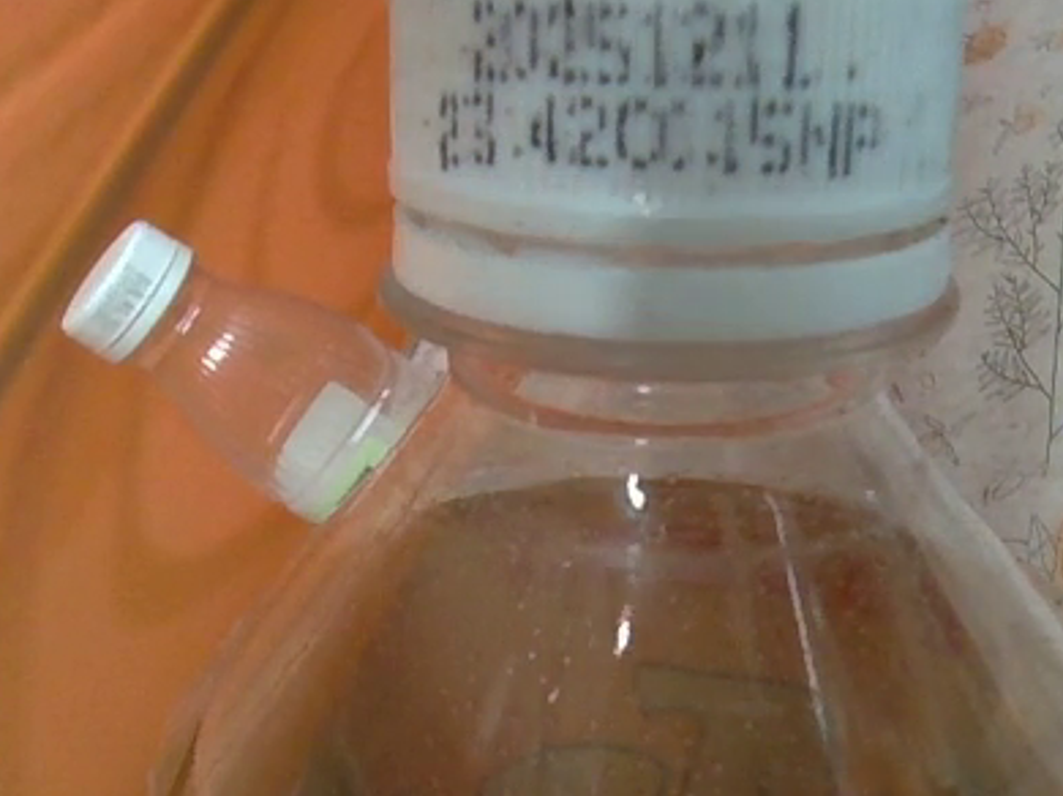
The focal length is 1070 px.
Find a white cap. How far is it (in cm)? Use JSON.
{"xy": [134, 279], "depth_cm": 29.3}
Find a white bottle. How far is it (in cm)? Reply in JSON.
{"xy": [287, 383], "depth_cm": 32.0}
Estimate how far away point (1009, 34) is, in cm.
40.9
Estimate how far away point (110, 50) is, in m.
0.586
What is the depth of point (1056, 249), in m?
0.335
